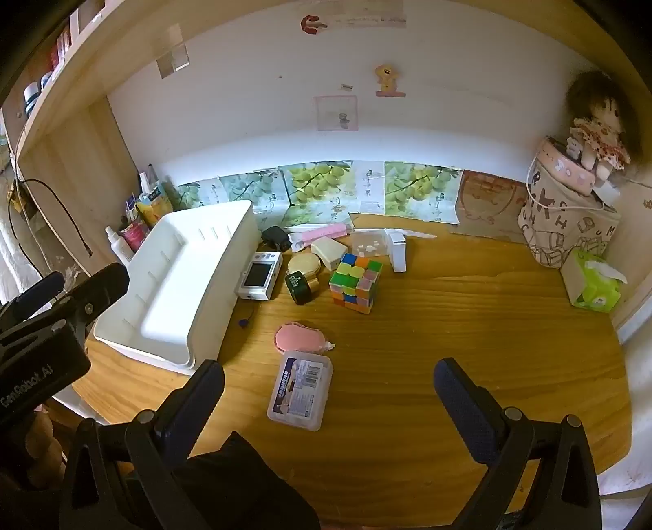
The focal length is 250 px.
In this image, the depth of point (338,325) is roughly 35.0 cm.
The estimated depth of point (216,296) from the camera is 32.5 cm.
From the lens, point (413,332) is about 32.8 cm away.
Point (290,205) appears at a camera distance of 54.5 cm.
The distance of point (127,216) from point (413,332) is about 65.1 cm.
The estimated depth of point (127,216) from the camera is 43.9 cm.
